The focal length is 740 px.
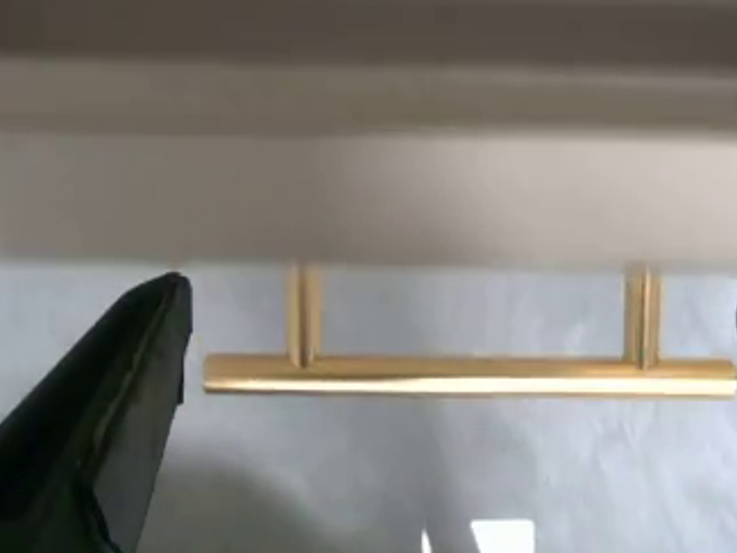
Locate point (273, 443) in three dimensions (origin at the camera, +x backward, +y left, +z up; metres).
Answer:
(-0.673, 0.086, -0.152)

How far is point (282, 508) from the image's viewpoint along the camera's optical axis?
26.34 inches

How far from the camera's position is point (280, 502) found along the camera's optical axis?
0.669 metres

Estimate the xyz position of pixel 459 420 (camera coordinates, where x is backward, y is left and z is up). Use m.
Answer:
(-0.662, -0.082, -0.131)

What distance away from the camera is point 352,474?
666 mm

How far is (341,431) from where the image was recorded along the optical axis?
66.7 centimetres

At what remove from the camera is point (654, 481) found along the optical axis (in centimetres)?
65.4

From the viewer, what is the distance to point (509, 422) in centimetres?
66.2

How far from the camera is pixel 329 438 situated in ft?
2.192

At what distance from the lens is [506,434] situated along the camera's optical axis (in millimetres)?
660

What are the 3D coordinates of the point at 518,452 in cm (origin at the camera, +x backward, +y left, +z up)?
(-65.9, -13.6, -16.0)

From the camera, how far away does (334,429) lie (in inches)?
26.29
